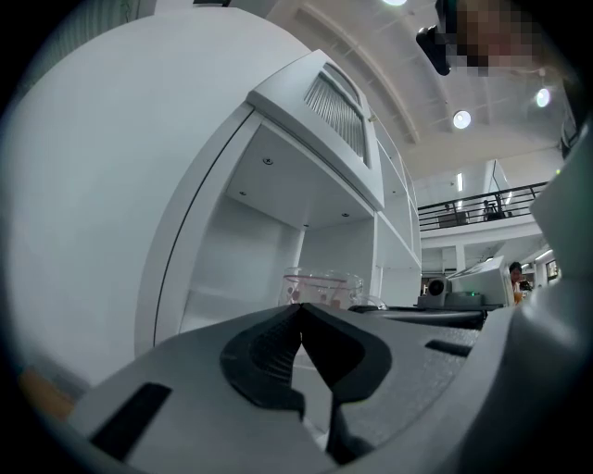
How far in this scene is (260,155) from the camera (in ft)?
0.57

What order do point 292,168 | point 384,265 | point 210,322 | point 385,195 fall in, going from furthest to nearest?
point 384,265
point 385,195
point 210,322
point 292,168

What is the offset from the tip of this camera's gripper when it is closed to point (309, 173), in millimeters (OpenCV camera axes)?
(10, -146, 85)

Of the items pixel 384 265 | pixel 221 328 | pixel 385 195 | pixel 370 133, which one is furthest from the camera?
pixel 384 265

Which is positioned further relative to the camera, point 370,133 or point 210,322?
point 370,133

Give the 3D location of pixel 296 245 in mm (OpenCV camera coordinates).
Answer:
(-5, 30, 435)

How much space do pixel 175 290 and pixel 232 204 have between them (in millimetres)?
290

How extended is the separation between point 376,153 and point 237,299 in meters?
0.51

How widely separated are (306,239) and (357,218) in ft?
0.57

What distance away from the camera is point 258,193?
27.9cm

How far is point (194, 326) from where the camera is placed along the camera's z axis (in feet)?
0.80

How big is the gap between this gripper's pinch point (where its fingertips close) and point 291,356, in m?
0.05

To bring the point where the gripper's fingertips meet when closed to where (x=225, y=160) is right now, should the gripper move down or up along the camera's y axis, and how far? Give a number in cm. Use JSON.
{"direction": "up", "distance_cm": 11.9}

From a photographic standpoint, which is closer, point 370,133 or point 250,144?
point 250,144

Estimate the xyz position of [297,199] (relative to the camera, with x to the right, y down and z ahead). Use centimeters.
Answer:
(0.0, -7.3, 27.1)

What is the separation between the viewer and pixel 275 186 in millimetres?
244

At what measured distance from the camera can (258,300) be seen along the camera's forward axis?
0.34 m

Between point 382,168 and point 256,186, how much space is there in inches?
21.07

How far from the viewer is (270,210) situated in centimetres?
35.0

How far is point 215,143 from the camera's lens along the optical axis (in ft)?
0.33

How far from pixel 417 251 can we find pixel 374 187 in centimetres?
73.3

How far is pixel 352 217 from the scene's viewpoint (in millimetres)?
286

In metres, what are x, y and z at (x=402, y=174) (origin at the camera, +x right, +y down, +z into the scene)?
(0.567, -0.335, 0.618)

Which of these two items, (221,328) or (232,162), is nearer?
(221,328)

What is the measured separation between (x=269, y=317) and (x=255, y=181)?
0.23 meters

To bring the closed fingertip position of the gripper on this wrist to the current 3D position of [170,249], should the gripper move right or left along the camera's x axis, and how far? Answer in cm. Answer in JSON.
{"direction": "left", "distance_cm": 9.4}

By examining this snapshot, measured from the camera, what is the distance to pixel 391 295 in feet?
2.41
